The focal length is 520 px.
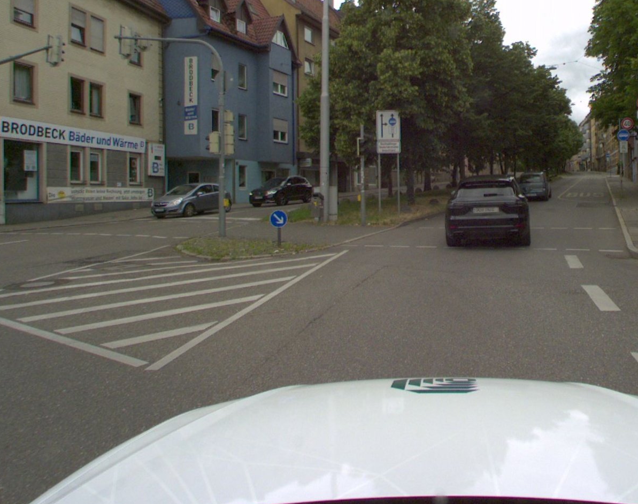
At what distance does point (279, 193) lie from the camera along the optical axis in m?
29.8

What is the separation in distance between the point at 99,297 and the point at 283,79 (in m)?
31.0

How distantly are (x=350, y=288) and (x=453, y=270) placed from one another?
2.11m

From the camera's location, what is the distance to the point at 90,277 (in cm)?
991

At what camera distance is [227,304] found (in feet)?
23.8

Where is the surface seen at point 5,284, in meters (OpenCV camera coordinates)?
(-4.78, 0.42, 9.59)

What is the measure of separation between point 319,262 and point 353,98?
1120cm

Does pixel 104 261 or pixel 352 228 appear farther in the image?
pixel 352 228

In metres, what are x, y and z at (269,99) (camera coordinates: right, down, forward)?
(-3.04, -10.13, 35.21)

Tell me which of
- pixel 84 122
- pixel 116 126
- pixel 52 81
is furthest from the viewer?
pixel 116 126

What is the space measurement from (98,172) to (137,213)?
3225 mm

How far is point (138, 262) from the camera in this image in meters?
12.0

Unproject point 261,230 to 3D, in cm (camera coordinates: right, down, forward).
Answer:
(-163, -71, 1706)

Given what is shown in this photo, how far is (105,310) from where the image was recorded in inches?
288

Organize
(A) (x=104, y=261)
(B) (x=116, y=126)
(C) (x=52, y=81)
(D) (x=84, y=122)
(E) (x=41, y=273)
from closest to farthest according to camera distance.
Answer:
(E) (x=41, y=273), (A) (x=104, y=261), (C) (x=52, y=81), (D) (x=84, y=122), (B) (x=116, y=126)

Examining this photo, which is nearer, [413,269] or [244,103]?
[413,269]

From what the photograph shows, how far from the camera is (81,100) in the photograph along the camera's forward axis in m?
29.7

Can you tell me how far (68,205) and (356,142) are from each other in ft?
45.6

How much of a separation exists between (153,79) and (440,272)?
26.9 meters

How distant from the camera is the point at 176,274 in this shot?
9962 millimetres

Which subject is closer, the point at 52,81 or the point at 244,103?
the point at 52,81

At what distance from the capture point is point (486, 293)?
22.8ft

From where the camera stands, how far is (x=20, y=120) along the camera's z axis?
2354cm
